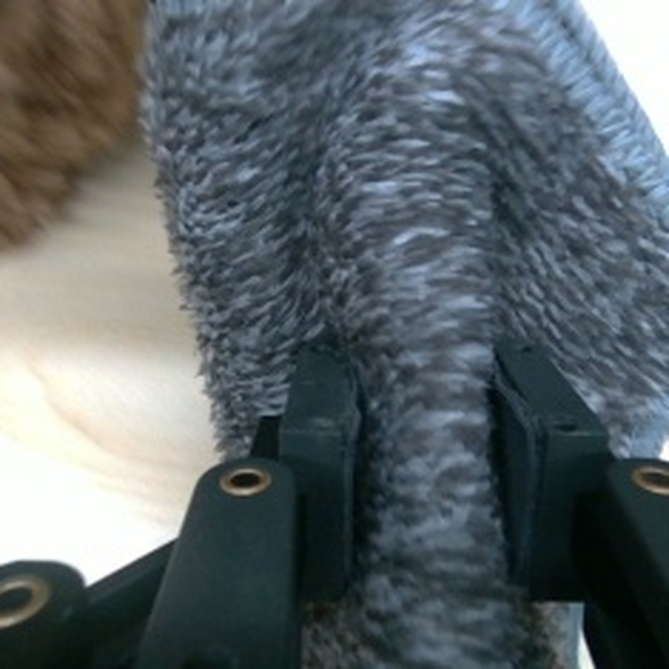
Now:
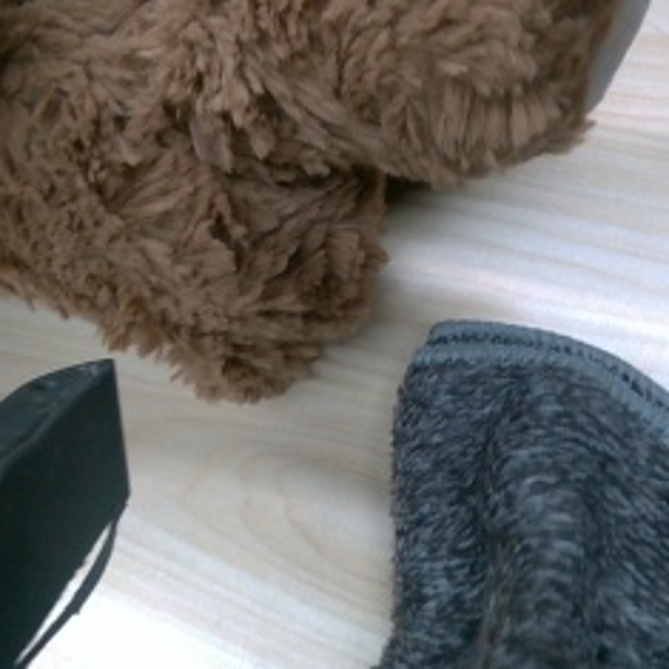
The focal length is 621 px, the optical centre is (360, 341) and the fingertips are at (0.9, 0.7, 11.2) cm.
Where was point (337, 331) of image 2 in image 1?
[83, 139]
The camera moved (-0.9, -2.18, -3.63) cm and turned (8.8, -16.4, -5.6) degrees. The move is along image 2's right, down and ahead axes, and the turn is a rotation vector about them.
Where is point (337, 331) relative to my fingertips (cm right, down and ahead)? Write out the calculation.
Match in image 1: (83, 139)
Lens distortion: small
Without the rotation = (83, 139) rotated by (-8.8, 16.4, 5.6) degrees = (297, 237)
Parallax in y = 237 - 331 = -94 px
Pixels from centre = 237 - 341 = -104 px
Depth = (focal length * move down - pixels from centre * move ahead) / parallax = (621 * (-2.18) - (-104) * (-3.63)) / (-94) = (-1353.78 - 377.52) / (-94) = -1731.3 / (-94) = 18.4 cm
Right of the camera = (x - centre x) * depth / focal length = (337 - 360) * 18.4 / 621 = -0.7 cm
Down from the camera = (y - centre y) * depth / focal length = (331 - 341) * 18.4 / 621 = -0.3 cm
From the fingertips = (right, down, depth) - fingertips = (-0.7, -0.3, 18.4) - (0.9, 0.7, 11.2) = (-1.6, -1.0, 7.2) cm
Would the fingertips close on that exact spot? no
